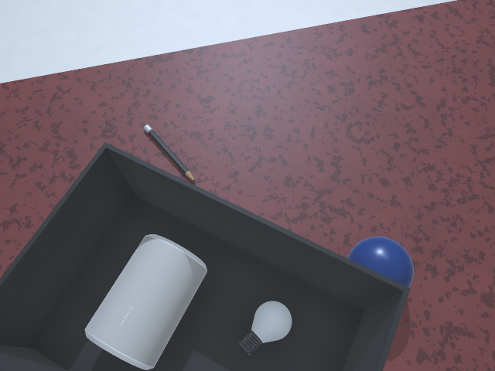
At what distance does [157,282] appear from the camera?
37.1 centimetres

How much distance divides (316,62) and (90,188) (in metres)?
0.362

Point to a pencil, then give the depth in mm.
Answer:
[168, 151], 508 mm

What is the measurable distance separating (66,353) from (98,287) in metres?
0.071

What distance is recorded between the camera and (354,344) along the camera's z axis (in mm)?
407

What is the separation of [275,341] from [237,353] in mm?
41

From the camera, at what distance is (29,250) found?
0.342 m

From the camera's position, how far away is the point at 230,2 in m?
1.862

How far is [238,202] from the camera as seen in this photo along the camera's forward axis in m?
0.488

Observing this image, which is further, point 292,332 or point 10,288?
point 292,332

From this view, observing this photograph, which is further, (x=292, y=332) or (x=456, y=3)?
(x=456, y=3)

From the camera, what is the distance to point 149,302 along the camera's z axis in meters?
0.365

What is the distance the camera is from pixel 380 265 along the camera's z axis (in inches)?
15.34

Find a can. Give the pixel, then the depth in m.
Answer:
(147,301), 0.364 m

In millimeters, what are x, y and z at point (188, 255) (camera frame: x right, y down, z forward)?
(-57, 67, 387)

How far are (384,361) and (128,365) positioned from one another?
25.1cm

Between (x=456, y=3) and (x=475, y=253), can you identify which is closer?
(x=475, y=253)

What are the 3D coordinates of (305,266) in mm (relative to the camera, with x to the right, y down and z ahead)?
(57, 79, 397)

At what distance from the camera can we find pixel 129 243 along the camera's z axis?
1.517 ft
